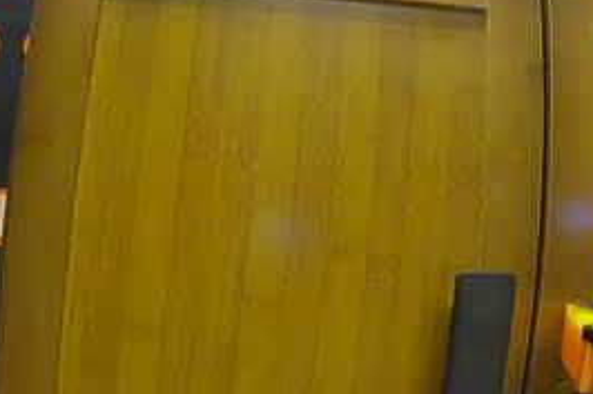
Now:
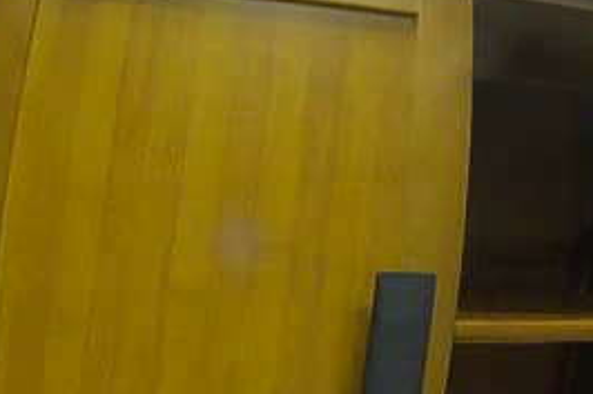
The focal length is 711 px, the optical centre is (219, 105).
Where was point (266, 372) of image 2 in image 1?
[343, 377]
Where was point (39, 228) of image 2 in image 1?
[109, 236]
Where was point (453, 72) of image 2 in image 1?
[524, 68]
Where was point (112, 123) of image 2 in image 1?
[182, 127]
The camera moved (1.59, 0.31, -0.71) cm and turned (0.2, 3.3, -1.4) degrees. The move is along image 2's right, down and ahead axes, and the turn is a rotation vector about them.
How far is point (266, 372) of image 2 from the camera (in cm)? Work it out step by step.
Match in image 1: (343, 377)
Lens distortion: too large to triangulate
Estimated depth ≈ 35.8 cm
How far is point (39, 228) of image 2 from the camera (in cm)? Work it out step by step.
Match in image 1: (109, 236)
Lens distortion: too large to triangulate
Estimated depth ≈ 36.8 cm
